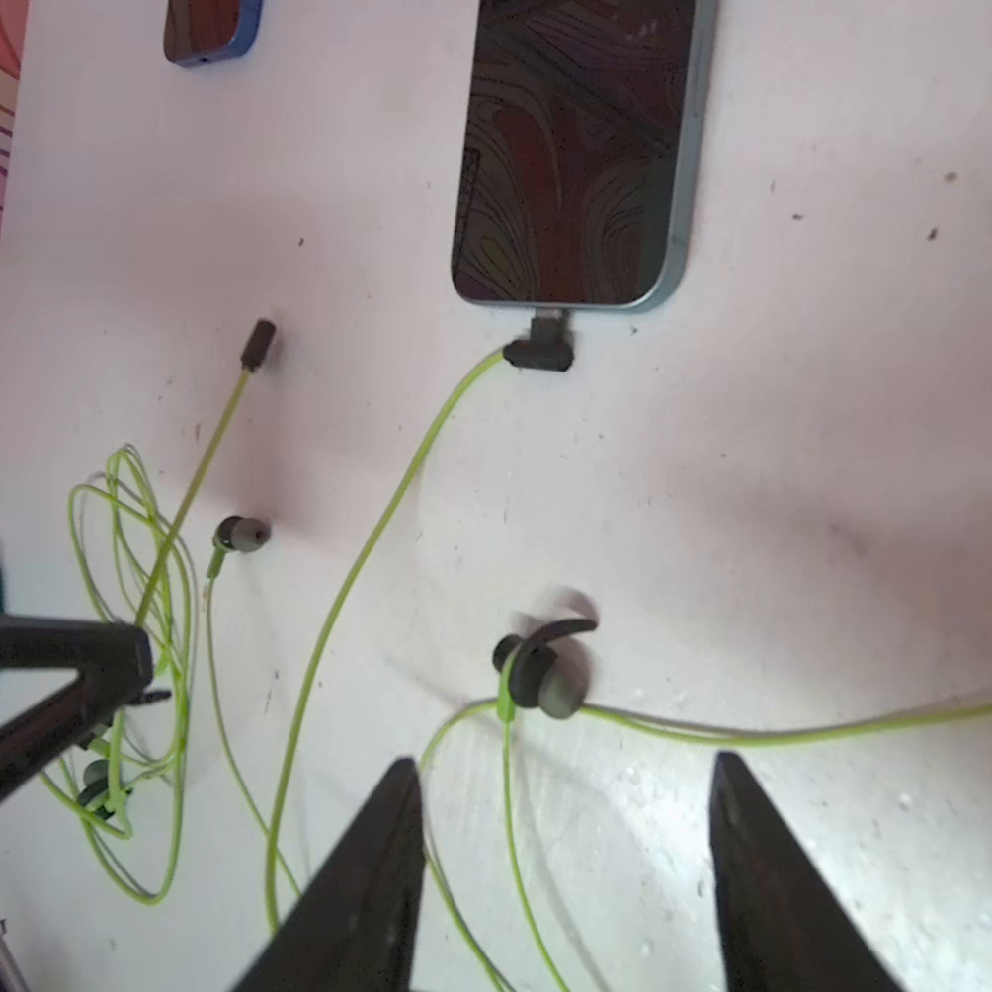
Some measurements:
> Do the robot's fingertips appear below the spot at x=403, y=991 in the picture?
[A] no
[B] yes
[A] no
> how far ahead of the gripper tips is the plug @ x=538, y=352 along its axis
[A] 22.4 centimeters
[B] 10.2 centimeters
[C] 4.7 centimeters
[B] 10.2 centimeters
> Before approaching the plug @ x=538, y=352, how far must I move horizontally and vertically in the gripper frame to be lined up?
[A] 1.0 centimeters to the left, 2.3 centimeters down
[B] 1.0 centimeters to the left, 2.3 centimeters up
[B] 1.0 centimeters to the left, 2.3 centimeters up
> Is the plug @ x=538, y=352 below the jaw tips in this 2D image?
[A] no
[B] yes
[A] no
